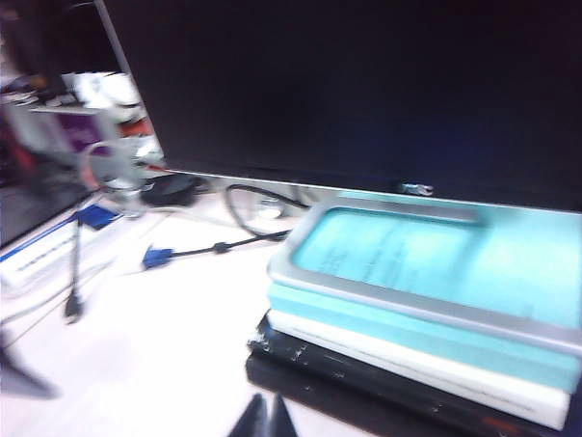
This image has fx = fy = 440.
The Euclidean distance from the gripper fingertips to the books near (430, 332) is 26.9 centimeters.
